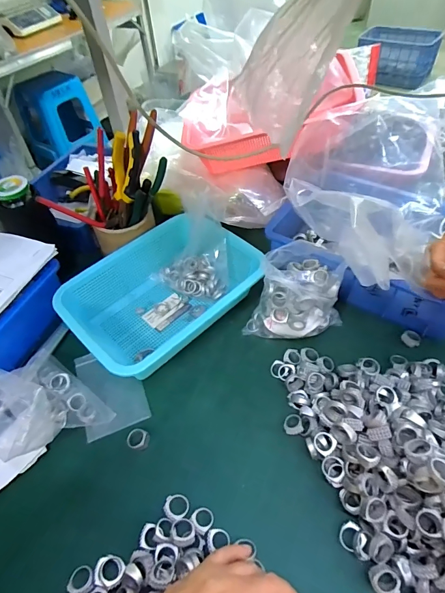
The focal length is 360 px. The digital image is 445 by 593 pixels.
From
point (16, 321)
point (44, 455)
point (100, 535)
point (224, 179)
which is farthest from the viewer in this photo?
point (224, 179)

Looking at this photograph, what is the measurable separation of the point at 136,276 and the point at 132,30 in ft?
6.92

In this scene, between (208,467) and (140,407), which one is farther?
(140,407)

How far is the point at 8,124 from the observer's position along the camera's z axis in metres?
1.61

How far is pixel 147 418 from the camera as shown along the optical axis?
1.488 feet

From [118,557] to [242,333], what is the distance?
0.30 metres

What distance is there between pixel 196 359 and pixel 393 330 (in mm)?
282

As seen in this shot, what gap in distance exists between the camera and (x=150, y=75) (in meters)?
2.29

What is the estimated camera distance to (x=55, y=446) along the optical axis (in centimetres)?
43.5

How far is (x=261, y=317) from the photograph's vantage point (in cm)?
50.6

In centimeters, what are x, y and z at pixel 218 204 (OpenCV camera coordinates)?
(-0.6, -13.0, 51.0)

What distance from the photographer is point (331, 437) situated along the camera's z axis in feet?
1.30

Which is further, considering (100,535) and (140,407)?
(140,407)

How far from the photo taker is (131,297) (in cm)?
57.7

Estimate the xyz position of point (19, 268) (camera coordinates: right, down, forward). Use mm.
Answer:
(-288, -40, 509)

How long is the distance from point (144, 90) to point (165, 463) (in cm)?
244.2

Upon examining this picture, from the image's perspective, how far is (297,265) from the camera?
1.658 ft

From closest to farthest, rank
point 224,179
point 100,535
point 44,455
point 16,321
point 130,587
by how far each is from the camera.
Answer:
point 130,587 < point 100,535 < point 44,455 < point 16,321 < point 224,179

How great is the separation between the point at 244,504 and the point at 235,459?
4.7 centimetres

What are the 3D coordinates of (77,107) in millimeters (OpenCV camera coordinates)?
(-803, -1051, 1993)

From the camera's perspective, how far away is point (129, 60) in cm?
210.9

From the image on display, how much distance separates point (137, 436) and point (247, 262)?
0.29m

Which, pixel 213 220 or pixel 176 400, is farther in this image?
pixel 213 220
